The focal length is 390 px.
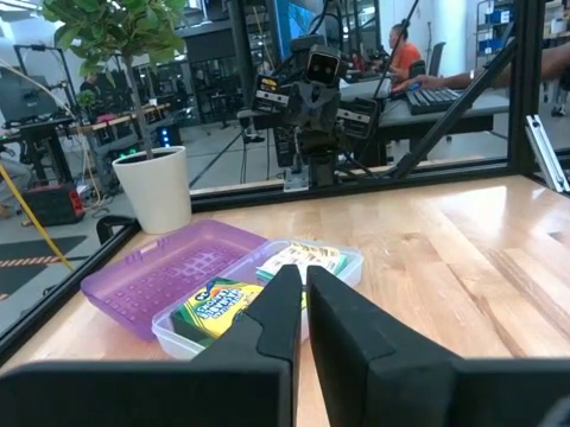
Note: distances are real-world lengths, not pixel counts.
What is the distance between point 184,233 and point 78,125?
4476mm

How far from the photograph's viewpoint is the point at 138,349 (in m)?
0.389

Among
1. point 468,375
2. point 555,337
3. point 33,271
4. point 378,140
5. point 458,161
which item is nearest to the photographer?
point 468,375

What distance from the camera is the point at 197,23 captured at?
4.564 metres

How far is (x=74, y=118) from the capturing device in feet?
13.686

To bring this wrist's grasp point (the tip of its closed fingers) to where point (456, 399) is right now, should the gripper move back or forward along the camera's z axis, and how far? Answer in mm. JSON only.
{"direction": "back", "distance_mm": 73}

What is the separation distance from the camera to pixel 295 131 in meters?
0.728

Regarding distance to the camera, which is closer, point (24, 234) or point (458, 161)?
point (458, 161)

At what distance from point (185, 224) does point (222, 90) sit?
14.476ft

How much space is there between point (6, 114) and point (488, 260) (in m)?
4.891

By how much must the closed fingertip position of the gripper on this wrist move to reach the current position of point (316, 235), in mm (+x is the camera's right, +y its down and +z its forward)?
(42, 14, 489)

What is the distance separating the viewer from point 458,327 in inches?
14.02

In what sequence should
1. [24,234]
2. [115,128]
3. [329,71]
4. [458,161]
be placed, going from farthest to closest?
[115,128] > [24,234] > [458,161] > [329,71]

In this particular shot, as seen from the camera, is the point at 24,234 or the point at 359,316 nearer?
the point at 359,316

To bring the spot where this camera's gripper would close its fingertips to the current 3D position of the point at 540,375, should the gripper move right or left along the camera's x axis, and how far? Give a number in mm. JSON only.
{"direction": "right", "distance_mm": 18}

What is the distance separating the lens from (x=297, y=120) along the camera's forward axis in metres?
0.562

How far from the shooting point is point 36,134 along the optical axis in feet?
12.450

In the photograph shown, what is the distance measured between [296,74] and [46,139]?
4.188m

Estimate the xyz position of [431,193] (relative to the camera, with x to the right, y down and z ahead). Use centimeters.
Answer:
(26.2, -3.5, 69.9)

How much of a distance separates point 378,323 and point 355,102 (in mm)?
553

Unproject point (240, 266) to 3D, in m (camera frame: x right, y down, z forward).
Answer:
(-0.054, 0.063, 0.458)

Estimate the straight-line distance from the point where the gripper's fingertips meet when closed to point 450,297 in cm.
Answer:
34.3

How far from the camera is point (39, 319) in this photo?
45.2 cm

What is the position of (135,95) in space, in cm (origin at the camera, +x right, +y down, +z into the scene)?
(-26.4, -20.9, 66.8)

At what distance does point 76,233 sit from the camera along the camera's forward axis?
351.2cm

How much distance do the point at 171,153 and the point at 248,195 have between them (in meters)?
0.187
